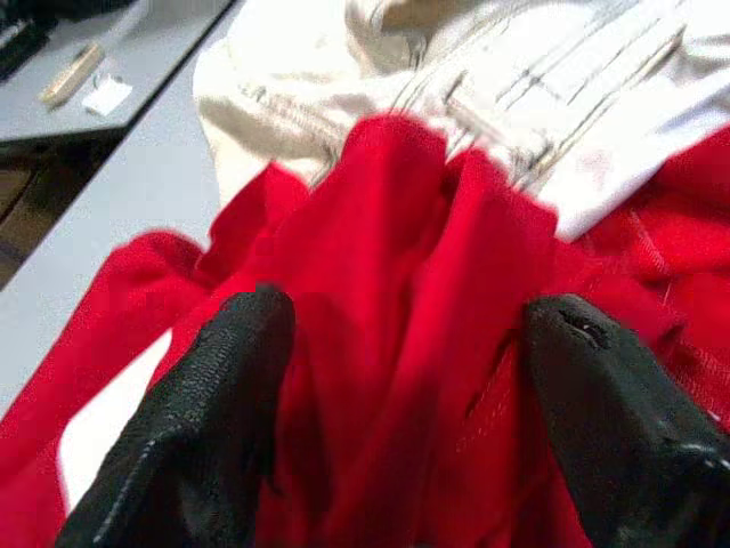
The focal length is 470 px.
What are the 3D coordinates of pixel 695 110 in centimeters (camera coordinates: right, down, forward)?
(10.3, -5.2, 14.4)

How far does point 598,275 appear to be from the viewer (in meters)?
0.110

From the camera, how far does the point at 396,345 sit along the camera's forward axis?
9.2 centimetres

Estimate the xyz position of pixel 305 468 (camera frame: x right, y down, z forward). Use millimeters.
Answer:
(-12, 37, 88)

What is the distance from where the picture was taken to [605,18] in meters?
0.180

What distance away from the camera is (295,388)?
96 mm

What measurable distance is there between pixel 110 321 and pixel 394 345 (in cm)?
11.2

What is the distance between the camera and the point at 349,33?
0.806 ft

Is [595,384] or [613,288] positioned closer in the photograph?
[595,384]

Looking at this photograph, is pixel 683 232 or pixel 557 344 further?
pixel 683 232

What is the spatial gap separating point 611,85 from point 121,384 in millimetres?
188

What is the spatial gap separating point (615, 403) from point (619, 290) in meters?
0.051

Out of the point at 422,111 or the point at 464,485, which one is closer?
the point at 464,485

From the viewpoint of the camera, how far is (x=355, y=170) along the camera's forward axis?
0.358 ft

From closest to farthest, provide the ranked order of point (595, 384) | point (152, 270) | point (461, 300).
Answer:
1. point (595, 384)
2. point (461, 300)
3. point (152, 270)

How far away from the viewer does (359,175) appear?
0.354 feet

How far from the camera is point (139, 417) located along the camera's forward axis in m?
0.061

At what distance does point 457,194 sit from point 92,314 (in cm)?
13.3

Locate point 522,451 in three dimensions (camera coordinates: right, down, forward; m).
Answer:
(0.031, 0.036, 0.092)

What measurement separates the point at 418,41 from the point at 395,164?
161 millimetres

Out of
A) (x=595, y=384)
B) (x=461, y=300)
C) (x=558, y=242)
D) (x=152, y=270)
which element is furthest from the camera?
(x=152, y=270)

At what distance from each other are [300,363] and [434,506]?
0.039 meters

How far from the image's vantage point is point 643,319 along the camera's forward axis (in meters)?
0.103
